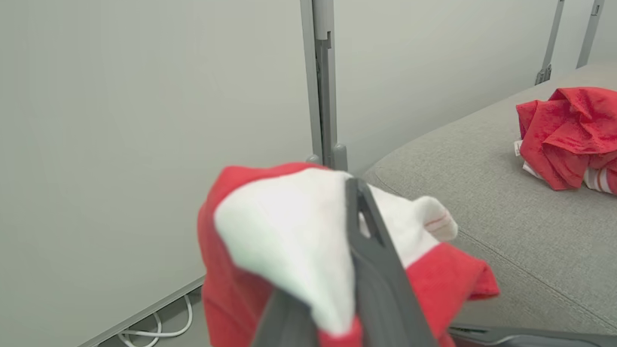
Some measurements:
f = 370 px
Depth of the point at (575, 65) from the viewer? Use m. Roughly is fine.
1.29
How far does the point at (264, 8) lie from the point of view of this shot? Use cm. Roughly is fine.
62
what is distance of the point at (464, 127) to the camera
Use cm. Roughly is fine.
64
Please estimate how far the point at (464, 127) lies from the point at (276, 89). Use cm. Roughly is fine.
36
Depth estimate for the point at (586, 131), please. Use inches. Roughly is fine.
16
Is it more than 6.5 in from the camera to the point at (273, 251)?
no
